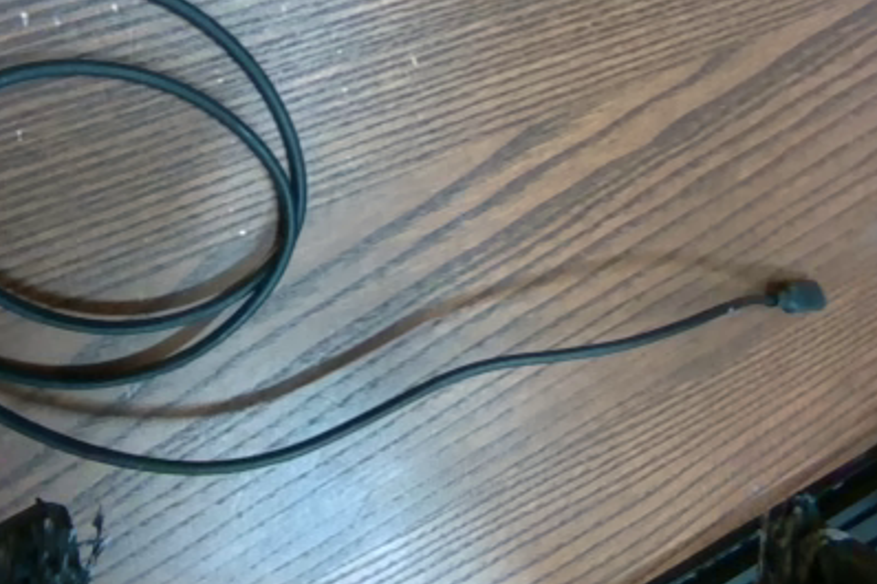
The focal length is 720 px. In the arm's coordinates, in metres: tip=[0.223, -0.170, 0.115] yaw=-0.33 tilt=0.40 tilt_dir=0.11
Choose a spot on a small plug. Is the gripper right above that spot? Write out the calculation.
Small plug: pixel (798, 298)
Where the gripper would land: (275, 292)
Offset right in the image ≈ 0.201 m
Offset up in the image ≈ -0.021 m
Image right, in the arm's axes = (cos(yaw), sin(yaw)) = (cos(-0.33), sin(-0.33)) = (0.946, -0.324)
Image up, in the arm's axes = (-sin(yaw), cos(yaw)) = (0.324, 0.946)
Move = offset right × image right + offset up × image up = 0.201 × (0.946, -0.324) + (-0.021) × (0.324, 0.946) = (0.183, -0.085) m
Goal = tip + move = (0.223, -0.170) + (0.183, -0.085) = (0.406, -0.255) m
Length of the move = √(0.183² + (-0.085)²) = 0.202 m
Lined up (within 0.02 m)? 0.202 ≥ 0.02, so no
